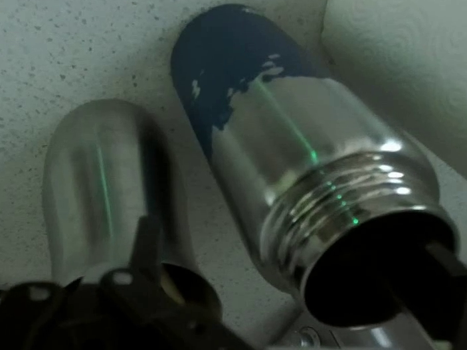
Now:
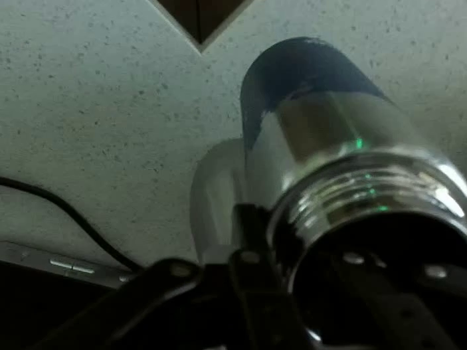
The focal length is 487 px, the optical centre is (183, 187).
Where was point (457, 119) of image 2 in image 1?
[297, 26]
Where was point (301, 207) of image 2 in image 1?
moved
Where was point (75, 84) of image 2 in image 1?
out of view
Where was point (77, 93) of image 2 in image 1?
out of view
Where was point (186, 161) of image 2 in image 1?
[17, 173]
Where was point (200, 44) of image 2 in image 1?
out of view
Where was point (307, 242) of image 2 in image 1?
on the gripper
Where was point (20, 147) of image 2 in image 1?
out of view
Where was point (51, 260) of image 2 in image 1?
out of view
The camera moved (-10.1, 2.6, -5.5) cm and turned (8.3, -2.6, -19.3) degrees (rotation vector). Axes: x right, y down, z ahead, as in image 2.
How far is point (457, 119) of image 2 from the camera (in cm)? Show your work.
Match in image 1: (297, 26)
Lens distortion: small
Without the rotation = (297, 26) rotated by (-8.3, 2.6, 19.3) degrees = (351, 147)
Parallax in x = 351 - 457 = -106 px
Pixels from centre = 351 - 183 = 168 px
Depth = (focal length * move right - pixels from centre * move ahead) / parallax = (487 * (-10.1) - 168 * (-5.5)) / (-106) = (-4918.7 - (-924)) / (-106) = -3994.7 / (-106) = 37.7 cm
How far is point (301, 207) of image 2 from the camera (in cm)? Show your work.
Match in image 1: it moved, so can't triangulate
Depth by eye ≈ 14.6 cm
